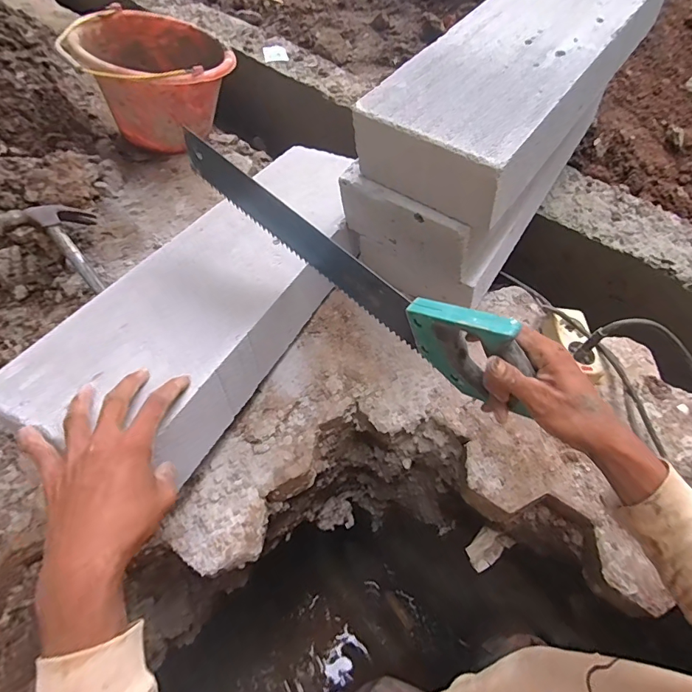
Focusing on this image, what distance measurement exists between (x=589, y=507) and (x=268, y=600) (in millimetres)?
1251

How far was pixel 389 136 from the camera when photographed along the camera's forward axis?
1.530 ft

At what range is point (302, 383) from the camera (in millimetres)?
605

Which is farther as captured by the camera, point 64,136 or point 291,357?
point 64,136

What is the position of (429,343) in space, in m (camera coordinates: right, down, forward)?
(0.089, -0.005, 0.440)

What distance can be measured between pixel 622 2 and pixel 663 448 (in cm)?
62.3

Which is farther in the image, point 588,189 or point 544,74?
point 588,189

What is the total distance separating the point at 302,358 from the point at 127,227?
0.415m

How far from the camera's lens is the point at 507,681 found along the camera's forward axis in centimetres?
44.9

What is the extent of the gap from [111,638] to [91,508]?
86 millimetres

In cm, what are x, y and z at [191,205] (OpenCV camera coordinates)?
(-28.7, -26.9, 80.9)

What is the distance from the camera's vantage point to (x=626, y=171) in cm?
81.2

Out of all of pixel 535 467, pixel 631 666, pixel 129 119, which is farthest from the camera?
pixel 129 119

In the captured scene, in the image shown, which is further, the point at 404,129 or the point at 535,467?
the point at 535,467

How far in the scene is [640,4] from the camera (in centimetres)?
51.7

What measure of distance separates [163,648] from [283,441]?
1.020ft

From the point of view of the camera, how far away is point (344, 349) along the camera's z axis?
0.635 m

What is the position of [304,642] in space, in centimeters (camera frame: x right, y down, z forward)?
(-11.4, 88.2, 143.3)

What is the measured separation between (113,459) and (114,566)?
2.96 inches

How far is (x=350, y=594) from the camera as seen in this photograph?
4.842ft

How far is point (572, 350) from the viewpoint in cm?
58.0

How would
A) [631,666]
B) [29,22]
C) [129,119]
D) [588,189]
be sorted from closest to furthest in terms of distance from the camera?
[631,666], [588,189], [129,119], [29,22]

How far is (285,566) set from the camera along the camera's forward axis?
1.526m
